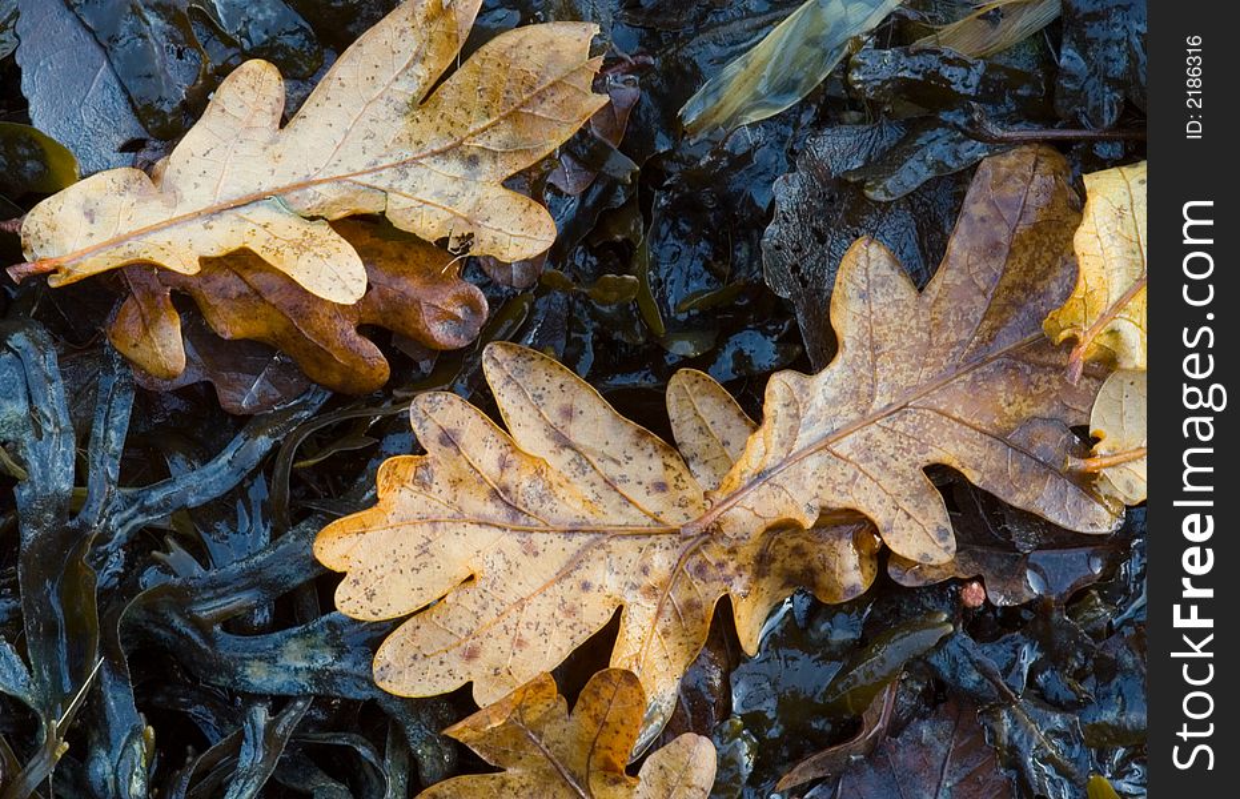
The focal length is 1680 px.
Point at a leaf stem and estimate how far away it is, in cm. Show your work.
Position in the image: (1106, 461)
Opposite edges: (1070, 468), (1144, 453)
Size in pixels = √((1144 − 1070)² + (468 − 453)²) = 76 px
Physical size ≈ 1.1 cm
Depth = focal length × physical size ÷ size in pixels = 1680 × 1.1 ÷ 76 = 24.3 cm
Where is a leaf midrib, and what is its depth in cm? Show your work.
Position in the image: (850, 430)
Opposite edges: (682, 529), (1039, 332)
Size in pixels = √((1039 − 682)² + (529 − 332)²) = 408 px
Physical size ≈ 6.0 cm
Depth = focal length × physical size ÷ size in pixels = 1680 × 6.0 ÷ 408 = 24.7 cm
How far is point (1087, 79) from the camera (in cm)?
25.5
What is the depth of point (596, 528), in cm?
24.3
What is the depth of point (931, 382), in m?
0.249
